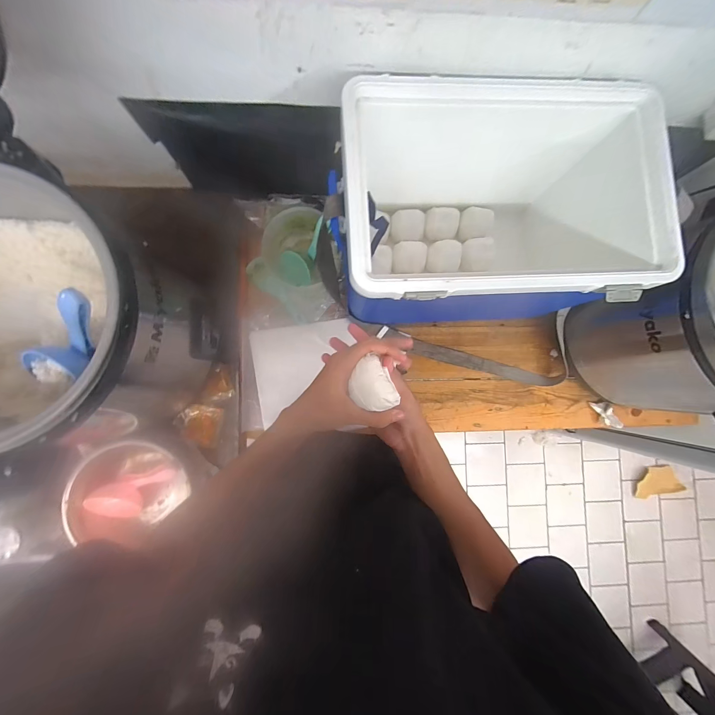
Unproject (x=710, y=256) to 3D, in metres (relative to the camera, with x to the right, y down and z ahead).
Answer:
(0.549, -0.157, 0.476)

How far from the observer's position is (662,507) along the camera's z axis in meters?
1.442

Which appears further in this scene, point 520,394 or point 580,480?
point 580,480

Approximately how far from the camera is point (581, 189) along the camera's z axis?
589mm

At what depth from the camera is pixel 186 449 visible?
639 mm

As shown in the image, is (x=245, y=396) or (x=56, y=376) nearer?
(x=56, y=376)

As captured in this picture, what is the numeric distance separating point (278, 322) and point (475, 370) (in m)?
0.499

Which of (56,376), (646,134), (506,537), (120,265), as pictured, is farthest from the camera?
(506,537)

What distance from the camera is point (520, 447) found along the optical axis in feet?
4.709

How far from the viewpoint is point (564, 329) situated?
729mm

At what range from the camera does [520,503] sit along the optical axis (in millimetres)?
1439

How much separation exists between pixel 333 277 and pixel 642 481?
1.774 metres

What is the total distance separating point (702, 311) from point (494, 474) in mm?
1150

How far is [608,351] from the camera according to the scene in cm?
71.6

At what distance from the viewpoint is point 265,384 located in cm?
72.2

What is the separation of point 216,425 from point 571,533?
1675mm

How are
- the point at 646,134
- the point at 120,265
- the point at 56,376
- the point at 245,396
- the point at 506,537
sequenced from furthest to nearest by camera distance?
the point at 506,537 > the point at 245,396 > the point at 646,134 > the point at 56,376 > the point at 120,265

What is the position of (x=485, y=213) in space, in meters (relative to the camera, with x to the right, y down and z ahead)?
(0.294, -0.330, 0.704)

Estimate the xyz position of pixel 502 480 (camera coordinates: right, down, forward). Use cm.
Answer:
(67.8, 57.3, 143.2)

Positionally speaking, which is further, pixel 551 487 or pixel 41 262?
pixel 551 487

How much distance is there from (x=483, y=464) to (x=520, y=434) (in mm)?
224

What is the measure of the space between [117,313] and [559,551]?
1.875 m

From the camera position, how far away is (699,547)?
4.743ft
